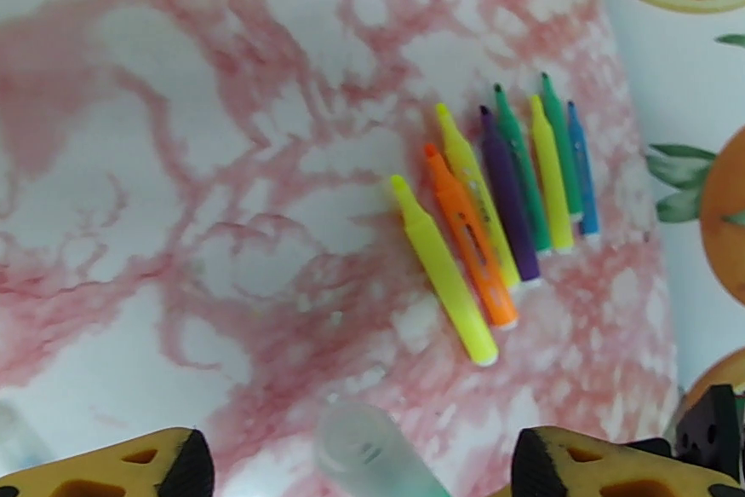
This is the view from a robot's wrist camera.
Query: Tell me: right or left, which direction moves the gripper toward the purple pen at (496, 153)?
Options: right | left
Result: right
Query: Is the blue pen at (587, 226) within 60 cm of the gripper's fingertips in a straight line?
Options: Yes | No
Result: Yes
